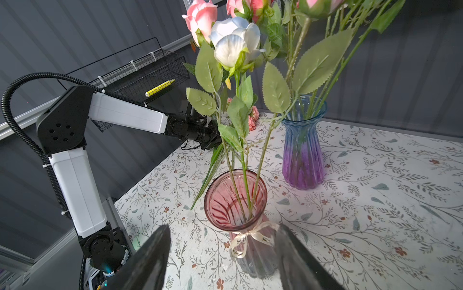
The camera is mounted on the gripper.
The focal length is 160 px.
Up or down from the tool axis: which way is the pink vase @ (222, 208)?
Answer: down
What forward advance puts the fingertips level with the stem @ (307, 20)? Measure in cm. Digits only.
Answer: 13.4
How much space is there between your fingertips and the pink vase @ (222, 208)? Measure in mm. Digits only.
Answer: 192
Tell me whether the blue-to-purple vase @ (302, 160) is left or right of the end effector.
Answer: right
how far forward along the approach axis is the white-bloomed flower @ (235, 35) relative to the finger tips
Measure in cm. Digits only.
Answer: 18.1
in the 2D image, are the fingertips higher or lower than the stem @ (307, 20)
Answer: lower
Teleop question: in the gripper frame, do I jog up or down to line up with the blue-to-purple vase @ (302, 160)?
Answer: down
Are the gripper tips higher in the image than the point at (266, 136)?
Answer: no
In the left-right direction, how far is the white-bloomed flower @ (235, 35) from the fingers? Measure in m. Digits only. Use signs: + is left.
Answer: -0.019
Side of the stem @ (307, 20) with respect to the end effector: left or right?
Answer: right
